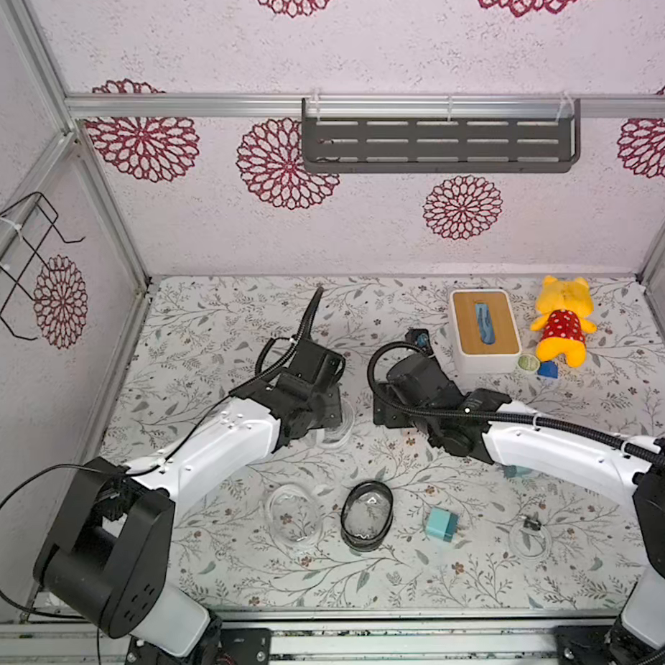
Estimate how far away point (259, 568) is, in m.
0.837
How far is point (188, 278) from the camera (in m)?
1.241
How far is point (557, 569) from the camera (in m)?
0.838
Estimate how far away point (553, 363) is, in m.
1.086
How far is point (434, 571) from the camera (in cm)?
83.4
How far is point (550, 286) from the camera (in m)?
1.150
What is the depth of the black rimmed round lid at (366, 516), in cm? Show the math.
True span ≈ 11.0 cm
Edges: (366, 480), (366, 551)
Apparent span = 551 - 480 = 71 px
Focal length ≈ 530 px
Depth = focal length · true span / apparent span = 530 · 11.0 / 71 = 82.1 cm
